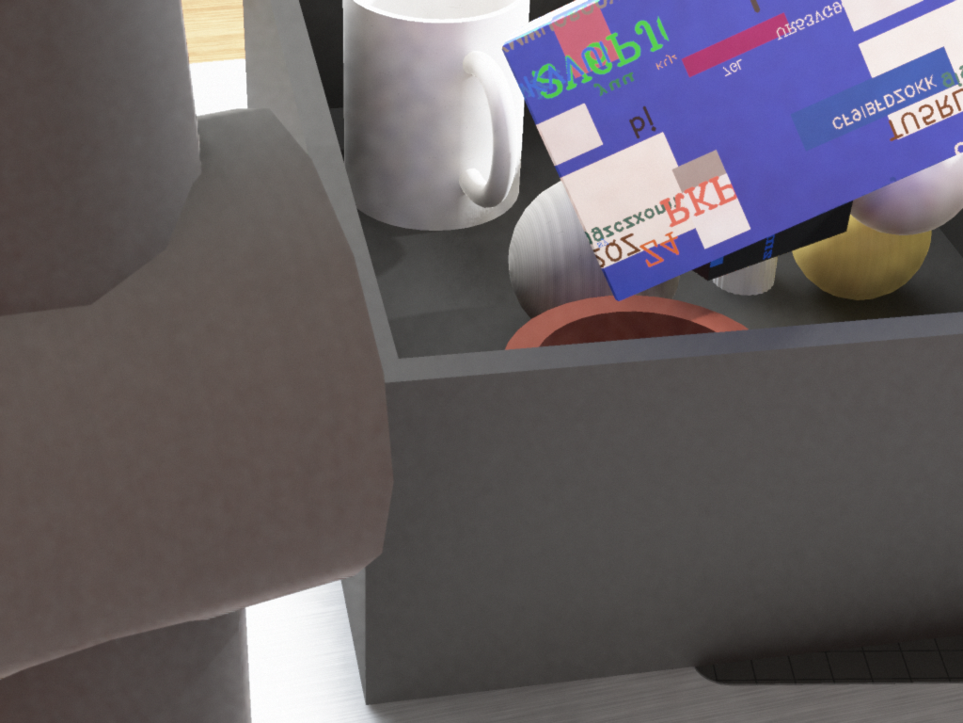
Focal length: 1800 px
How far back from the spot at (x=882, y=83) is the mug @ (x=432, y=110) along the optical axis? Reply in plain English.
Answer:
The difference in camera distance, the mug @ (x=432, y=110) minus the spot at (x=882, y=83), is 8.2 inches.
How far back from the spot at (x=123, y=599) is the spot at (x=927, y=346) along the optical axis? Reply in plain English.
Answer:
The difference in camera distance, the spot at (x=927, y=346) minus the spot at (x=123, y=599), is 7.0 inches.
How far back from the spot at (x=116, y=357) is the spot at (x=735, y=317) along the optical axis? Reply in plain English.
Answer:
The difference in camera distance, the spot at (x=735, y=317) minus the spot at (x=116, y=357), is 16.2 inches.
